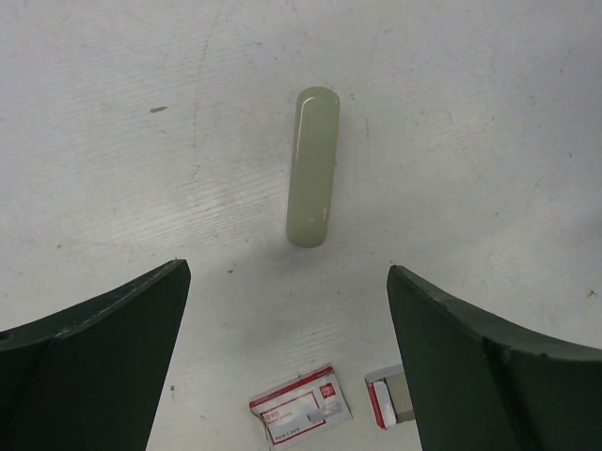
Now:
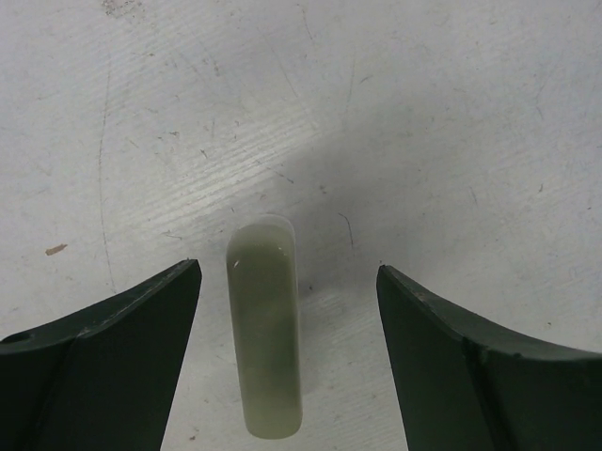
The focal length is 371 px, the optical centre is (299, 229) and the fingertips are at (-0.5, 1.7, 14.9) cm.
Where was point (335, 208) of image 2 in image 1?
[359, 110]
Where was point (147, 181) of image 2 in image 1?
[234, 72]
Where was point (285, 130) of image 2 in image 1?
[332, 53]
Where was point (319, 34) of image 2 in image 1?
out of view
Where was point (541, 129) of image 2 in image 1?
[494, 80]
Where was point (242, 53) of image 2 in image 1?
[311, 1]
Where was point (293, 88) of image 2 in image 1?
[340, 28]
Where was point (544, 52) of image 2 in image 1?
[496, 33]
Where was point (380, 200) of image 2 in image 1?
[389, 110]
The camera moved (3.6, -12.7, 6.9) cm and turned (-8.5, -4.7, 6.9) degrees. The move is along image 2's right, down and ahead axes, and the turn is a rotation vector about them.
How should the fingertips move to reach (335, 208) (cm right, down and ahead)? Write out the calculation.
Same point in image 1: (359, 110)
Lens distortion: small
Without the rotation = (359, 110) rotated by (8.5, 4.7, -6.9) degrees = (376, 34)
Disparity in y = 34 - 208 = -174 px
Pixels from centre = 34 - 229 = -195 px
Depth = (focal length × move down - pixels from centre × move ahead) / disparity = (371 × (-12.7) - (-195) × 6.9) / (-174) = (-4711.7 - (-1345.5)) / (-174) = -3366.2 / (-174) = 19.3 cm
Right of the camera = (x - centre x) × depth / focal length = (335 - 299) × 19.3 / 371 = 1.9 cm
Down from the camera = (y - centre y) × depth / focal length = (208 - 229) × 19.3 / 371 = -1.1 cm
From the fingertips = (right, down, depth) - fingertips = (1.9, -1.1, 19.3) - (-0.5, 1.7, 14.9) = (2.4, -2.8, 4.4) cm
Between the fingers? no
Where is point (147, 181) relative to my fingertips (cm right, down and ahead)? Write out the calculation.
Same point in image 1: (234, 72)
Lens distortion: small
Without the rotation = (234, 72) rotated by (8.5, 4.7, -6.9) degrees = (238, 13)
Disparity in y = 13 - 181 = -168 px
Pixels from centre = 13 - 229 = -216 px
Depth = (focal length × move down - pixels from centre × move ahead) / disparity = (371 × (-12.7) - (-216) × 6.9) / (-168) = (-4711.7 - (-1490.4)) / (-168) = -3221.3 / (-168) = 19.2 cm
Right of the camera = (x - centre x) × depth / focal length = (147 - 299) × 19.2 / 371 = -7.9 cm
Down from the camera = (y - centre y) × depth / focal length = (181 - 229) × 19.2 / 371 = -2.5 cm
From the fingertips = (right, down, depth) - fingertips = (-7.9, -2.5, 19.2) - (-0.5, 1.7, 14.9) = (-7.4, -4.2, 4.3) cm
Between the fingers? no
